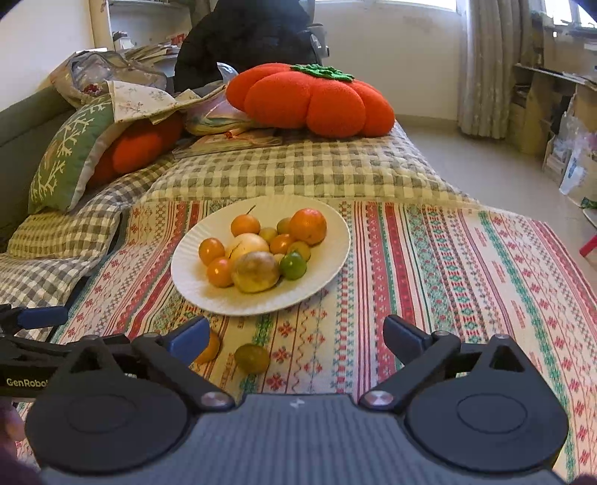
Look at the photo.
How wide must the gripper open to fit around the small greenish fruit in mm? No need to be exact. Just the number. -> 33
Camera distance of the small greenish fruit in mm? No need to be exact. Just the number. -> 230
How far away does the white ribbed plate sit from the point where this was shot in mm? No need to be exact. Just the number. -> 281
